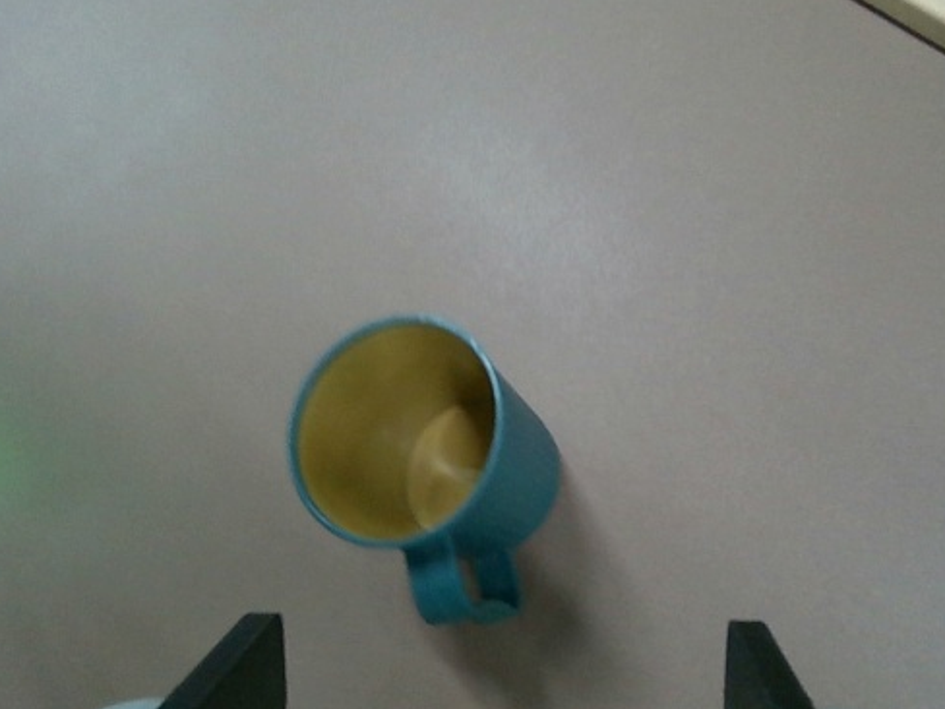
How should the jaws travel relative to themselves to get to the cup at x=421, y=444? [cm] 5.4 centimetres to the left, 1.2 centimetres up and 19.9 centimetres forward to reach the cup at x=421, y=444.
